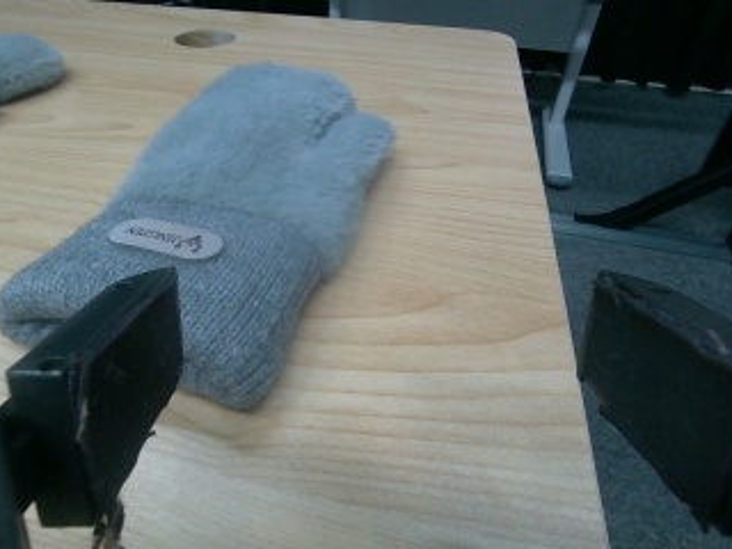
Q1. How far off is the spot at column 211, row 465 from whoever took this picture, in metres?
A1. 0.129 m.

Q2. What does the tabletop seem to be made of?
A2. It seems to be made of light wood, or something with a wood-grain finish.

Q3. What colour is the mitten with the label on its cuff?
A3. The mitten is a soft bluish grey.

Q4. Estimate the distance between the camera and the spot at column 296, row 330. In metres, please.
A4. 0.167 m.

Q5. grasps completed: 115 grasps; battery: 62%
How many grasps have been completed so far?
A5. 115 grasps

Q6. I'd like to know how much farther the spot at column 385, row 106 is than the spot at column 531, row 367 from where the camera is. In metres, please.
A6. 0.148 m.

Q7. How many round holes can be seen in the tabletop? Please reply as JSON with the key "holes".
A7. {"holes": 1}

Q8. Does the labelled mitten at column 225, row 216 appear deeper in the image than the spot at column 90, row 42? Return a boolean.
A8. False

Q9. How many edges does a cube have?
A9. 12 edges

